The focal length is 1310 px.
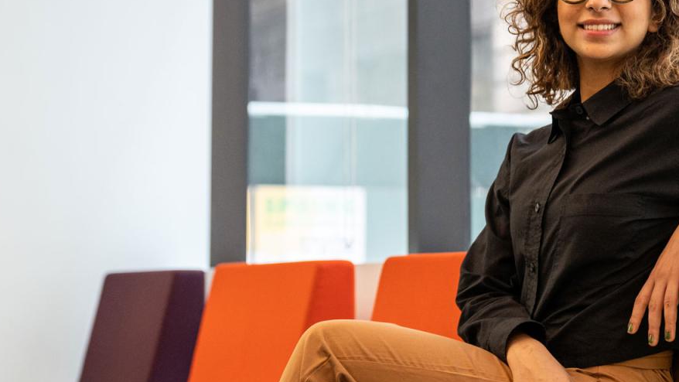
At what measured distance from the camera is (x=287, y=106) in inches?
183

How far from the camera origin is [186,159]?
185 inches

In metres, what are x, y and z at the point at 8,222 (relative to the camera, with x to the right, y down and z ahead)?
(-1.11, 0.11, 4.39)

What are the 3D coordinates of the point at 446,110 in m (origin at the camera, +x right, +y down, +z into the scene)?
(0.30, -0.23, 3.73)

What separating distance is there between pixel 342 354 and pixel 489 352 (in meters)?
0.24

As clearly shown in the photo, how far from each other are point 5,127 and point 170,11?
0.75m

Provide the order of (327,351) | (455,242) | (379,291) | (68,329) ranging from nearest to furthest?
(327,351)
(379,291)
(455,242)
(68,329)

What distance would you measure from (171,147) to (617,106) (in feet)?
9.27

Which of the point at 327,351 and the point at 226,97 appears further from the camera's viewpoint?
the point at 226,97

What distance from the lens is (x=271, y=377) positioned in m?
3.38

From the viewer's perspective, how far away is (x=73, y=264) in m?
4.50

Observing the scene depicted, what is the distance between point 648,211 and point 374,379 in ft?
1.54

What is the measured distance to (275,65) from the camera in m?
4.71

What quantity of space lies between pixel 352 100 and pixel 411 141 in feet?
2.22

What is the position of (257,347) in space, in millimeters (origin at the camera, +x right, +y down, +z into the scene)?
(-217, 416, 3471)

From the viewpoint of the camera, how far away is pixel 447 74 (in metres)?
3.74

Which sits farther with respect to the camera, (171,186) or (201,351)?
(171,186)

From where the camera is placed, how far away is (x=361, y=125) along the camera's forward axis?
4.31m

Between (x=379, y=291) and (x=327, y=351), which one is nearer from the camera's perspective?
(x=327, y=351)

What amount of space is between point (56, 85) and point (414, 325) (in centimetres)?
206

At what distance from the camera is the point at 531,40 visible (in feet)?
7.45

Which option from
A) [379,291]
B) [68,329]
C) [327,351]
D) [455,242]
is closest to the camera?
[327,351]

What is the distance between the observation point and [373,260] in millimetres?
4206
